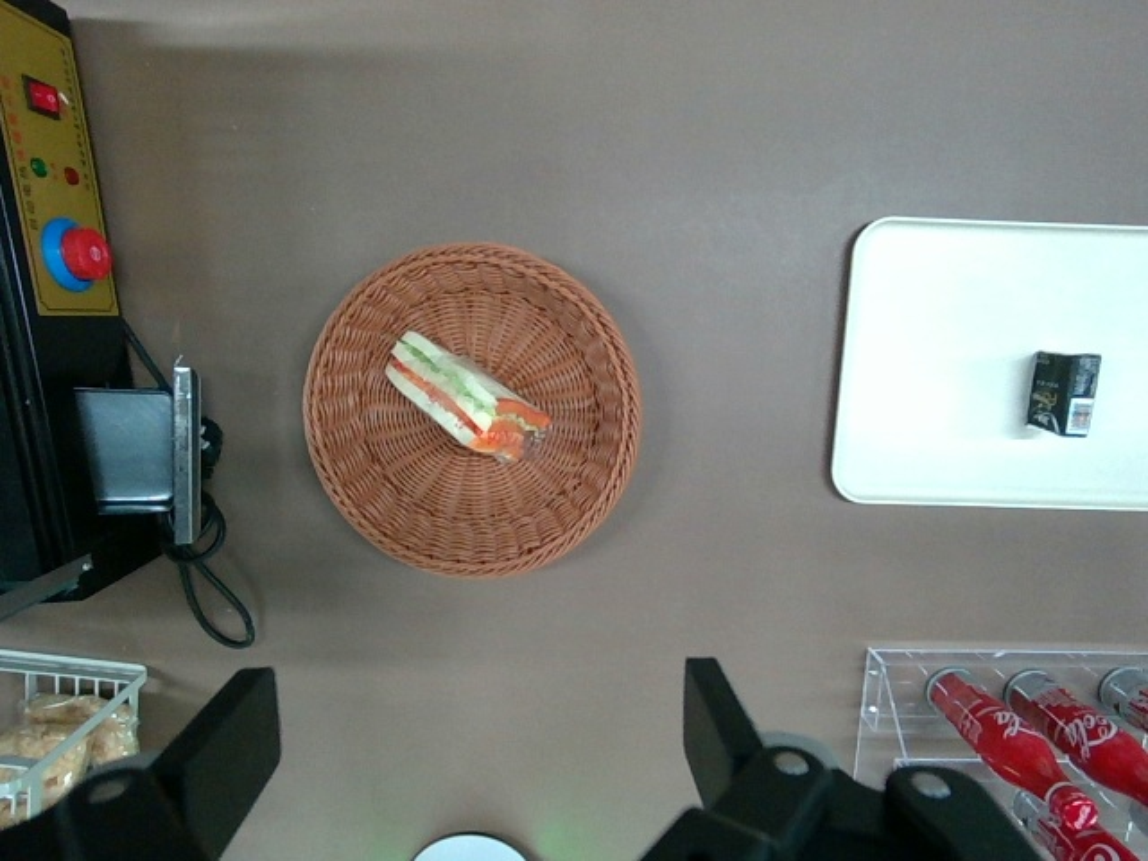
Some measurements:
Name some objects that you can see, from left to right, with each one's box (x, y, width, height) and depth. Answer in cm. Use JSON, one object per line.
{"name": "white plastic basket", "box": [0, 649, 147, 171], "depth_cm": 69.7}
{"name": "packaged bread", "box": [0, 723, 90, 84], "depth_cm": 65.1}
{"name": "packaged bread", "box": [23, 694, 115, 72], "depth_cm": 66.9}
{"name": "round wicker basket", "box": [303, 244, 339, 334], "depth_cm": 65.6}
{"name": "wrapped sandwich", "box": [386, 332, 165, 131], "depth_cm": 53.0}
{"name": "white rectangular tray", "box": [832, 217, 316, 292], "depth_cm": 64.2}
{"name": "clear plastic bin", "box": [854, 648, 294, 209], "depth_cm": 71.8}
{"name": "red soda bottle", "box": [926, 669, 174, 162], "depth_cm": 60.1}
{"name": "red soda bottle", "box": [1004, 671, 144, 133], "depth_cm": 60.1}
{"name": "small black box", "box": [1028, 352, 73, 86], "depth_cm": 61.2}

